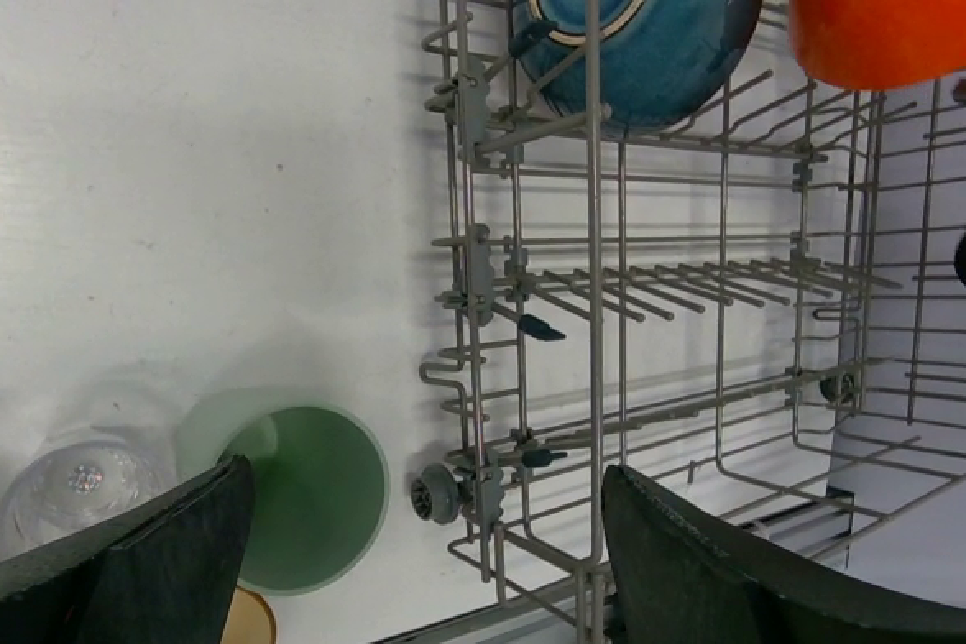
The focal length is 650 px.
measured fingertip distance to the blue bowl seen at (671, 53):
23 centimeters.
